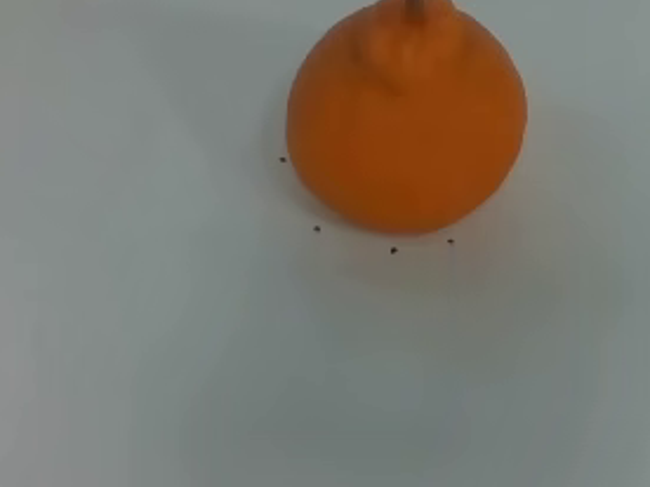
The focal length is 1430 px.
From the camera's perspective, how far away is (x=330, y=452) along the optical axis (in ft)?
1.462

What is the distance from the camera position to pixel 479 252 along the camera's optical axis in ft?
1.644

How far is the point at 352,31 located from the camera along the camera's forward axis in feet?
1.530

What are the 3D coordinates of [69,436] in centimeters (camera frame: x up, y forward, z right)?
(-6.0, 45.2, -7.9)

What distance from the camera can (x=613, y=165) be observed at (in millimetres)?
530

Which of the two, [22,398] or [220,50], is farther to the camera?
[220,50]

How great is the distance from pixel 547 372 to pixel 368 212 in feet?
0.260

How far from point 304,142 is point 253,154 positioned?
0.061 meters

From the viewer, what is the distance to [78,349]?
1.556 feet

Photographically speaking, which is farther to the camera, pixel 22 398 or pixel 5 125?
pixel 5 125

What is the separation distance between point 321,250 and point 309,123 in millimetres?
52

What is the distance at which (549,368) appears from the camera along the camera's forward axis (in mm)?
467

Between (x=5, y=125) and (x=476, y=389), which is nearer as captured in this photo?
(x=476, y=389)

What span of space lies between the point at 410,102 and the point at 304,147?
4.4 cm

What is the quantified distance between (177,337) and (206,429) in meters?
0.038

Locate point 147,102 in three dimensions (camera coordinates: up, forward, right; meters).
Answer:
(0.054, 0.554, -0.068)

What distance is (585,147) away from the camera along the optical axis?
537 millimetres

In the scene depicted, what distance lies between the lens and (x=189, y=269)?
497 mm

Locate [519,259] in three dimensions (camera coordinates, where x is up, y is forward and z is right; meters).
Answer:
(-0.006, 0.498, 0.068)

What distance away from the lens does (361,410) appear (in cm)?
45.6

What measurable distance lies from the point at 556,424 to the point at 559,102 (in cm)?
15.2
